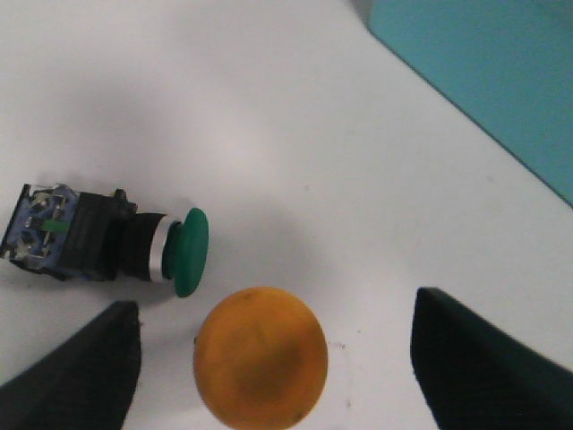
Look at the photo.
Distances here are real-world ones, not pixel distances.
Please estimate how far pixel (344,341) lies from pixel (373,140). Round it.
The straight-line distance between pixel (344,341) and pixel (373,140) is 11 centimeters.

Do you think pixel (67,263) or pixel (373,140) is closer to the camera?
From the camera's viewpoint, the closer of pixel (67,263) and pixel (373,140) is pixel (67,263).

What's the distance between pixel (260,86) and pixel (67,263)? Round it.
In the real scene, pixel (260,86) and pixel (67,263) are separated by 14 centimeters, point to point.

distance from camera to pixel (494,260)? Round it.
From the lens, pixel (494,260) is about 23 centimeters away.

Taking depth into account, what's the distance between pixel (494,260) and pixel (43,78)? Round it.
distance from pixel (494,260) to pixel (43,78) is roughly 26 centimeters

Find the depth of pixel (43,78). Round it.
Along the camera's viewing axis, pixel (43,78) is 24 centimeters out.

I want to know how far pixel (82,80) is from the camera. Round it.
The z-distance from the camera to pixel (82,80) is 24 centimeters.

